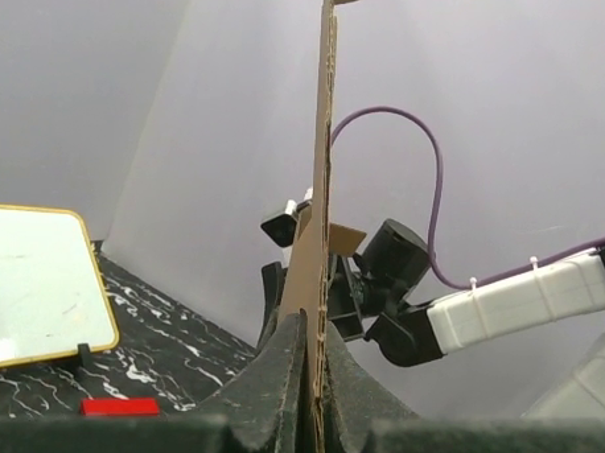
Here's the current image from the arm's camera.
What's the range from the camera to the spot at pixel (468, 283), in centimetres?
around 81.1 cm

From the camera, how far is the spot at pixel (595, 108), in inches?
around 28.7 in

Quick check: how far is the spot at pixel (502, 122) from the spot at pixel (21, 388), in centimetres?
around 73.1 cm

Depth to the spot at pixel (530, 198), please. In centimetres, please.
around 76.8 cm

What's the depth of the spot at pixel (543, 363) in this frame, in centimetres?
around 78.3 cm

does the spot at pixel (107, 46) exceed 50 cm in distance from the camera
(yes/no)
yes

